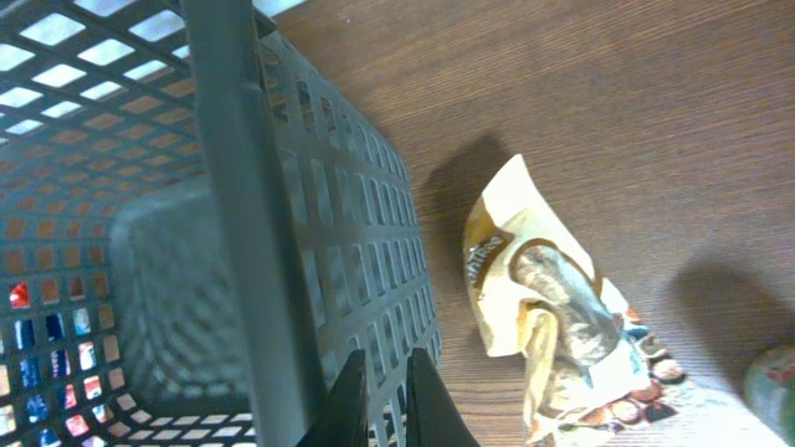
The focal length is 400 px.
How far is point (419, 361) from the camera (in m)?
0.083
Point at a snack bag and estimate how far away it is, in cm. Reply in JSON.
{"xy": [550, 309], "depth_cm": 29.6}
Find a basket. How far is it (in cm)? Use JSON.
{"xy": [200, 283], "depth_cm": 42.5}
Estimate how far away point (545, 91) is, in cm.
32.8
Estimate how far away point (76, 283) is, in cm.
40.1
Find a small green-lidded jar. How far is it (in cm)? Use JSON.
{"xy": [772, 373], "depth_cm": 25.9}
